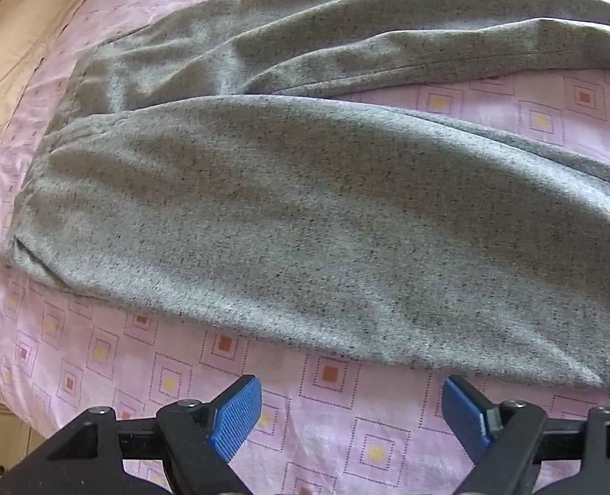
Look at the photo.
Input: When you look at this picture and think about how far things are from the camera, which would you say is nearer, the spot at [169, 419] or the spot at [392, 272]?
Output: spot at [169, 419]
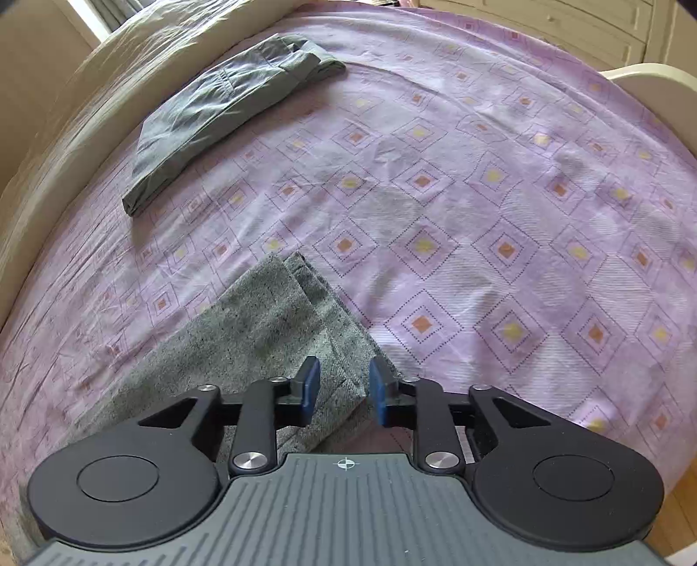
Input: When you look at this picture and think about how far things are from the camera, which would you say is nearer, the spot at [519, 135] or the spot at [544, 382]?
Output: spot at [544, 382]
